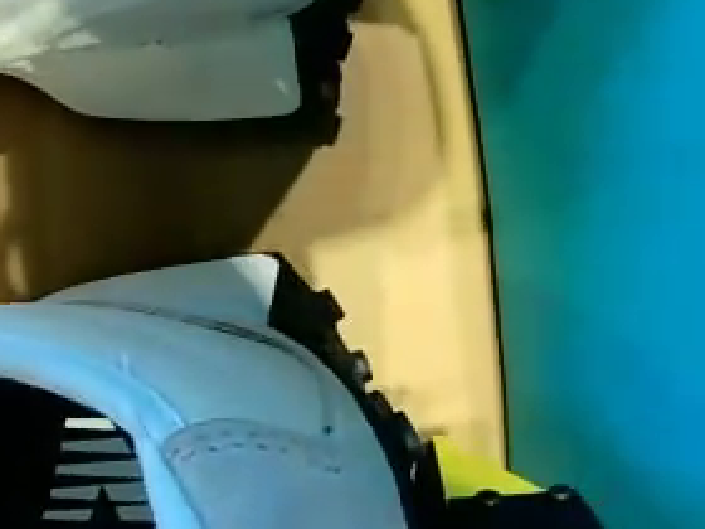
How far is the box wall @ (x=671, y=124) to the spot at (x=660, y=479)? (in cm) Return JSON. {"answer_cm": 7.9}
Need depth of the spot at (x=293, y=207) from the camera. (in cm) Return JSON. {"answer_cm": 16.4}
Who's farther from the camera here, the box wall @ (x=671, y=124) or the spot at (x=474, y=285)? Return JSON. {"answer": "spot at (x=474, y=285)"}
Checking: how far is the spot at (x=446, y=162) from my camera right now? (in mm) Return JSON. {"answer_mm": 174}
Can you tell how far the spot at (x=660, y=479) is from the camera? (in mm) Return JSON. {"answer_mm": 100}
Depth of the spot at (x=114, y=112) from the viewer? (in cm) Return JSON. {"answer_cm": 14.4}
